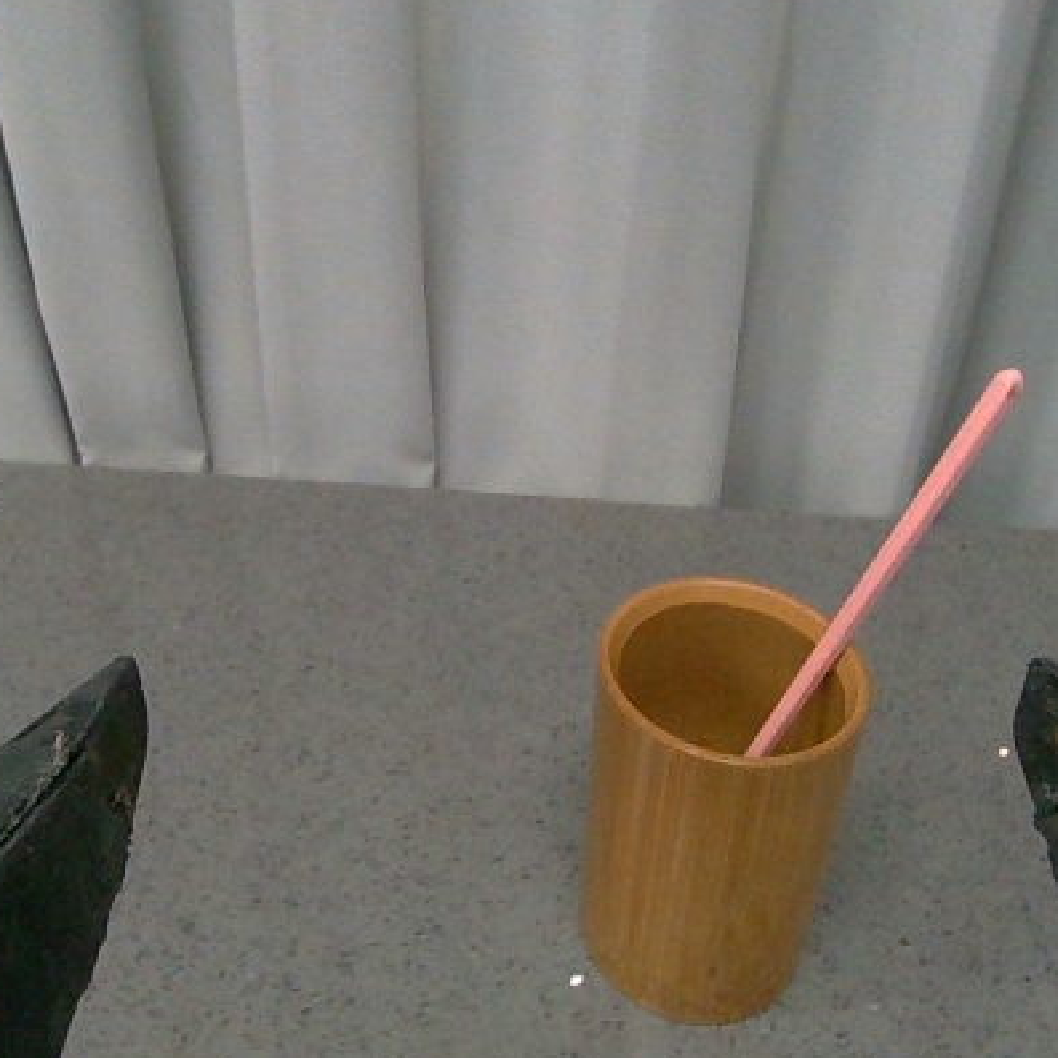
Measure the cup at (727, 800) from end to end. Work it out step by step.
Actual size ≈ 14.7 cm
Endpoints: (713, 1021), (742, 582)
Apparent size = √((742 - 713)² + (1021 - 582)²) = 440 px
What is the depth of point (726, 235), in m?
0.55
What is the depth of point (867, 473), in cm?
61.6
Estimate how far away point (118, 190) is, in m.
0.56
